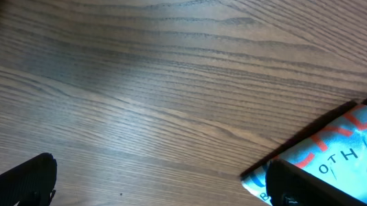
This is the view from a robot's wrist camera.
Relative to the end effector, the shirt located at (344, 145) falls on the right.
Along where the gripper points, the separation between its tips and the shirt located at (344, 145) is 13 centimeters.
